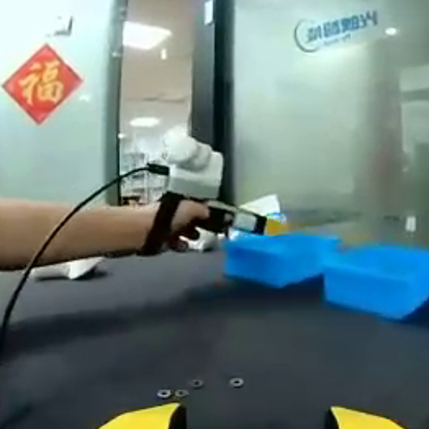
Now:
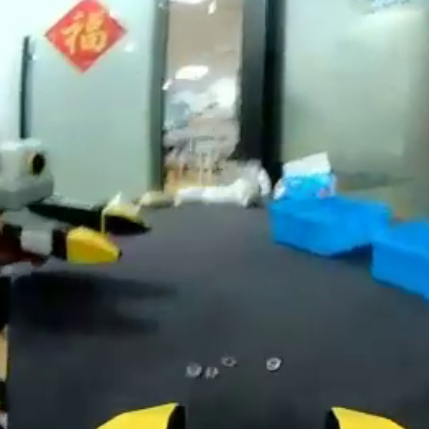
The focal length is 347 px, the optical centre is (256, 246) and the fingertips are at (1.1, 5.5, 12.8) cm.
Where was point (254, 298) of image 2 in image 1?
[215, 328]
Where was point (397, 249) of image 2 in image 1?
[347, 272]
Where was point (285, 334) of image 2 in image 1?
[246, 357]
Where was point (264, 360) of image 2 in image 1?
[228, 380]
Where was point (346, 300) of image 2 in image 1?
[301, 324]
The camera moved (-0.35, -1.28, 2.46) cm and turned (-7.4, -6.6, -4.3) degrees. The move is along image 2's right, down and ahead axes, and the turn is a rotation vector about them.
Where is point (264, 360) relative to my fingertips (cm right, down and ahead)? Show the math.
Same point in image 1: (228, 380)
Lens distortion: too large to triangulate
Depth by eye: about 23.7 cm
Right of the camera: about 0.5 cm
Down from the camera: about 8.1 cm
Offset = (right, down, depth) - fingertips = (0.5, 8.1, 23.7) - (1.1, 5.5, 12.8) = (-0.6, 2.6, 10.9) cm
Between the fingers? no
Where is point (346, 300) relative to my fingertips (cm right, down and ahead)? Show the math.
Same point in image 1: (301, 324)
Lens distortion: small
Corrected for the turn = (301, 324) rotated by (7.4, 6.6, 4.3) degrees = (337, 284)
Parallax in y = 284 - 300 = -16 px
Pixels from centre = 284 - 246 = 38 px
Depth = (focal length * move down - pixels from centre * move ahead) / parallax = (347 * (-1.28) - 38 * 2.46) / (-16) = (-444.16 - 93.48) / (-16) = -537.64 / (-16) = 33.6 cm
Right of the camera: about 8.9 cm
Down from the camera: about 5.4 cm
Offset = (right, down, depth) - fingertips = (8.9, 5.4, 33.6) - (1.1, 5.5, 12.8) = (7.8, -0.1, 20.8) cm
Between the fingers? no
